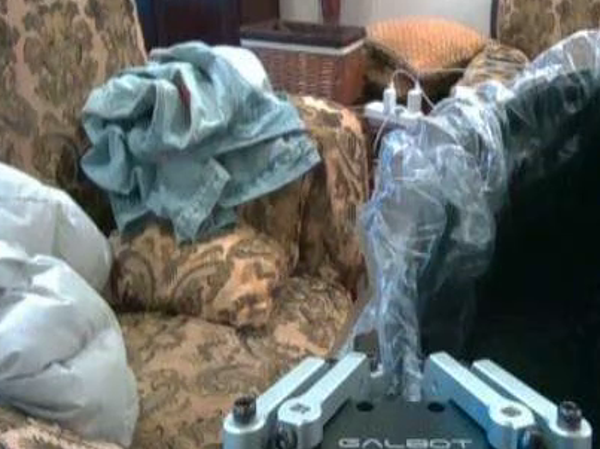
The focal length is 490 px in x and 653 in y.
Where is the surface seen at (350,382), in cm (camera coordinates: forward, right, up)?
(14.7, 1.6, -3.6)

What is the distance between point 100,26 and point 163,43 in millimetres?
1224

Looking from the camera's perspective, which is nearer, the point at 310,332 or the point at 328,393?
the point at 328,393

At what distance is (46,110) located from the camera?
1087 millimetres

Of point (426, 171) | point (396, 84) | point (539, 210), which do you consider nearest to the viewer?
point (426, 171)

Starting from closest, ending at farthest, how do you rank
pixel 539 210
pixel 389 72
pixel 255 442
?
pixel 255 442 → pixel 539 210 → pixel 389 72

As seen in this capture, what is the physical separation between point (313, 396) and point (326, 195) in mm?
957

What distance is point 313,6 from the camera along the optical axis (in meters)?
2.51

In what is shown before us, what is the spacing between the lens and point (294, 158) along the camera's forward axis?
3.519 feet

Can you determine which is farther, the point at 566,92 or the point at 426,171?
the point at 566,92

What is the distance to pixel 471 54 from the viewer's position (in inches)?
74.68

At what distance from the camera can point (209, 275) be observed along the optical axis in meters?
0.97

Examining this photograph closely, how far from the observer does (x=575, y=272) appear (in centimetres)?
24.6

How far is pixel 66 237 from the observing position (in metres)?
0.82

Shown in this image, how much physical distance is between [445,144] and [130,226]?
0.97 m

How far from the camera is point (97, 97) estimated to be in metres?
1.10

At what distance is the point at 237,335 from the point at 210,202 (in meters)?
0.22

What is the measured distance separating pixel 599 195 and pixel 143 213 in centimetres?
94.5

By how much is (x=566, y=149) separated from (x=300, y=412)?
16.7 centimetres

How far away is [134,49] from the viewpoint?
131.2 centimetres

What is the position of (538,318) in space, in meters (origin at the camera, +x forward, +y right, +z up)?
(0.250, 0.129, -0.039)

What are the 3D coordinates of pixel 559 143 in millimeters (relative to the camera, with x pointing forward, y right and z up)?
(214, 123, 29)
